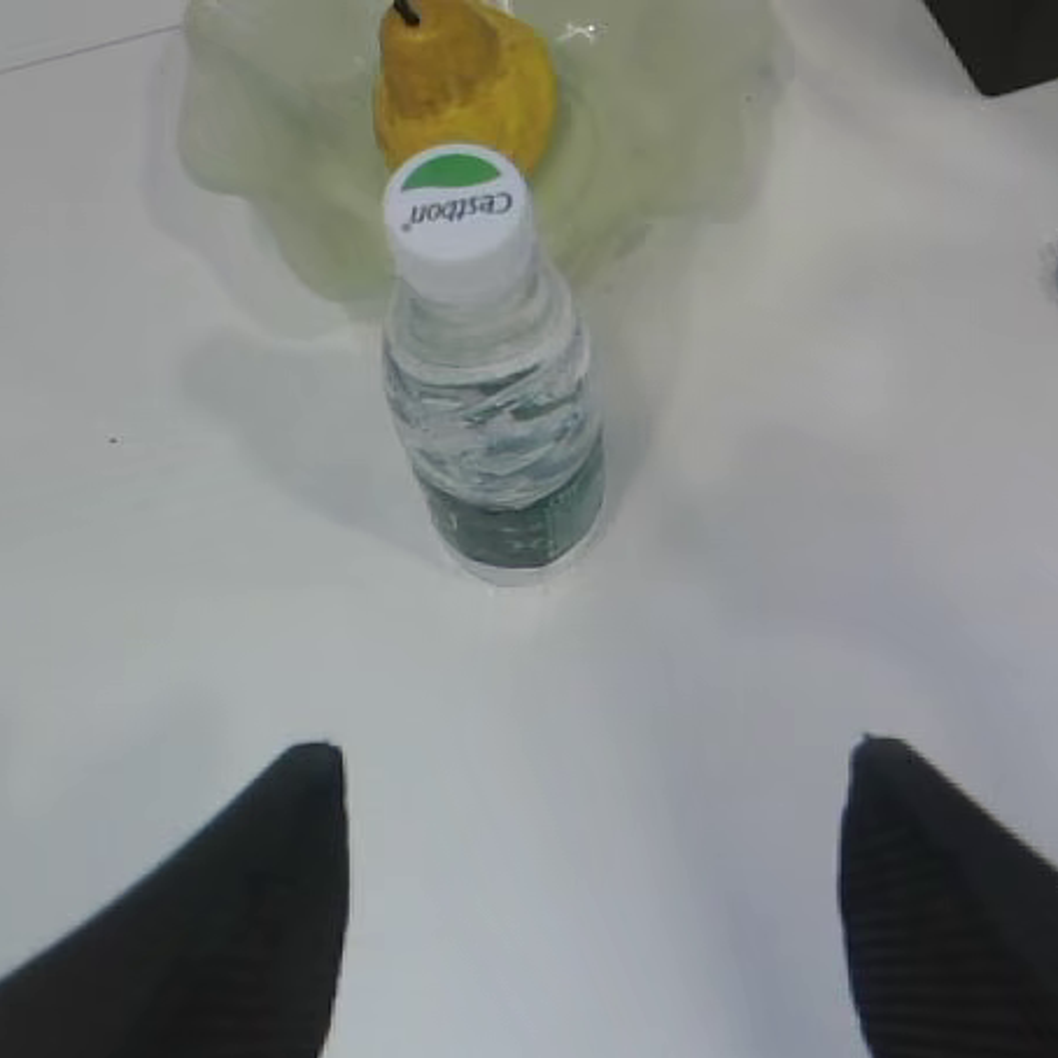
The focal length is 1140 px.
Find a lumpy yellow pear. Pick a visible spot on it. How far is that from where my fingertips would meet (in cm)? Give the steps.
Where the fingertips would meet: pixel (594, 821), depth ≈ 12.0 cm
Lumpy yellow pear: pixel (464, 68), depth ≈ 39.5 cm
Ahead = object depth - fingertip depth = 39.5 - 12.0 = 27.5 cm
Right of the fingertips ≈ -3.9 cm
Down from the fingertips ≈ -18.6 cm
Total distance = sqrt(ahead^2 + right^2 + down^2) = sqrt(27.5^2 + (-3.9)^2 + (-18.6)^2) = 33.4 cm
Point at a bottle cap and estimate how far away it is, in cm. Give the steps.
Pixel: (460, 215)
Opposite edges: (448, 145), (471, 302)
Span in pixels = sqrt((471 - 448)^2 + (302 - 145)^2) = 159 px
Real span ≈ 3.3 cm
Depth = focal length * real span / span in pixels = 1140 * 3.3 / 159 = 23.7 cm
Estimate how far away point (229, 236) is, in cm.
45.7
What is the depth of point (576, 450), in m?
0.316
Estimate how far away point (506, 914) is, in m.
0.357
